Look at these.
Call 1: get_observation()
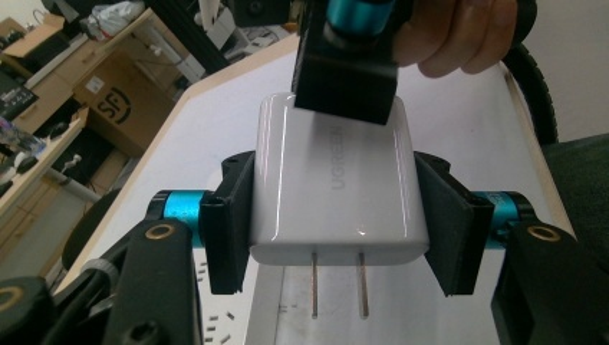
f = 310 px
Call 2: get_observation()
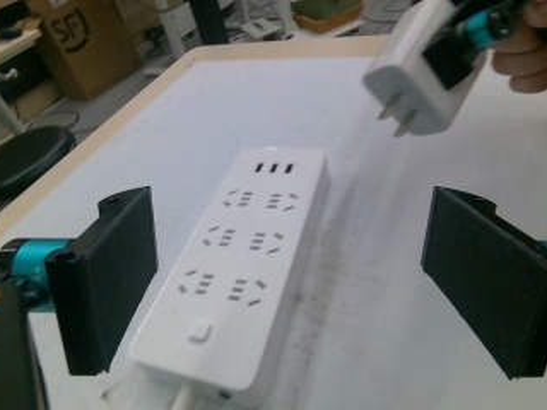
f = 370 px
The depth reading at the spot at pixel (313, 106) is 18.0 in.
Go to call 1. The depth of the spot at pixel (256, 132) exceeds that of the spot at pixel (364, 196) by 12.1 in.
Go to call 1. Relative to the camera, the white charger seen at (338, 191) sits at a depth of 3.4 in.
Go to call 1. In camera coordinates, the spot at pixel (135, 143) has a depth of 109.1 in.
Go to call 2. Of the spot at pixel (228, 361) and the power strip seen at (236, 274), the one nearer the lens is the spot at pixel (228, 361).
